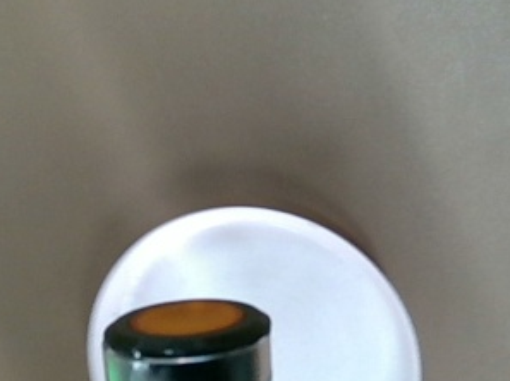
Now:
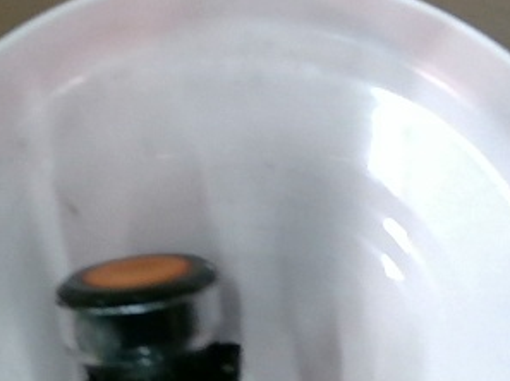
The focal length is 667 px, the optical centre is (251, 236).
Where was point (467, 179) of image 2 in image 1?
[307, 255]
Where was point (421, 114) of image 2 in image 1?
[278, 237]
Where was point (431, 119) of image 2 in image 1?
[283, 238]
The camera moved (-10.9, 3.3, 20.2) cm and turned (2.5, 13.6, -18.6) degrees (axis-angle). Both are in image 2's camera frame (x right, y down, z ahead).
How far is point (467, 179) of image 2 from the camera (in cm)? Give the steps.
Same point in image 1: (307, 255)
Lens distortion: small
Without the rotation = (307, 255) rotated by (-2.5, -13.6, 18.6) degrees = (137, 275)
Disparity in x = 137 − 467 = -330 px
Pixels from centre = 137 − 251 = -114 px
Depth = (focal length × move right − pixels from centre × move ahead) / disparity = (667 × (-10.9) − (-114) × 20.2) / (-330) = (-7270.3 − (-2302.8)) / (-330) = -4967.5 / (-330) = 15.1 cm
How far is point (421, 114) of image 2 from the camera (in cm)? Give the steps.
Same point in image 1: (278, 237)
Lens distortion: small
Without the rotation = (278, 237) rotated by (-2.5, -13.6, 18.6) degrees = (114, 249)
Disparity in x = 114 − 421 = -307 px
Pixels from centre = 114 − 251 = -137 px
Depth = (focal length × move right − pixels from centre × move ahead) / disparity = (667 × (-10.9) − (-137) × 20.2) / (-307) = (-7270.3 − (-2767.4)) / (-307) = -4502.9 / (-307) = 14.7 cm
